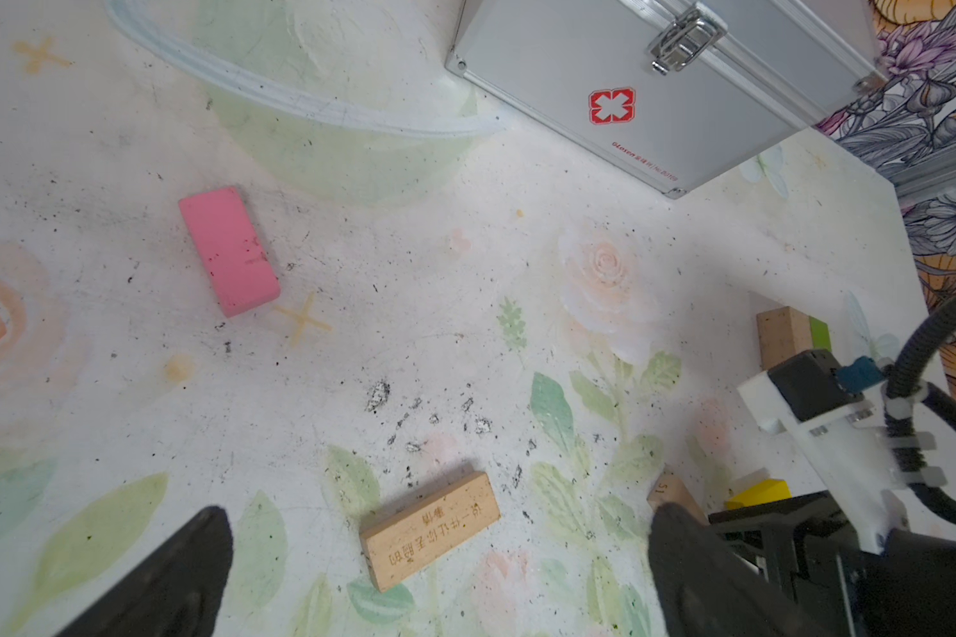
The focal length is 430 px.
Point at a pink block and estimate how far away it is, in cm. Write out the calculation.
Position in the image: (243, 280)
Edge pixels: (207, 193), (254, 307)
Apparent size = sqrt((254 - 207)^2 + (307 - 193)^2) = 123 px
Physical size: about 6.2 cm
Distance from the camera = focal length * physical size / apparent size = 430 * 6.2 / 123 = 21.7 cm
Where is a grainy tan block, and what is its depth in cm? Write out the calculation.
Position in the image: (456, 512)
Edge pixels: (369, 564), (494, 497)
Apparent size = sqrt((494 - 369)^2 + (564 - 497)^2) = 142 px
Physical size: about 7.4 cm
Distance from the camera = focal length * physical size / apparent size = 430 * 7.4 / 142 = 22.4 cm
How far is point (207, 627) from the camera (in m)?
0.086
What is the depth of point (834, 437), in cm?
23.3
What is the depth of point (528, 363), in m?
0.299
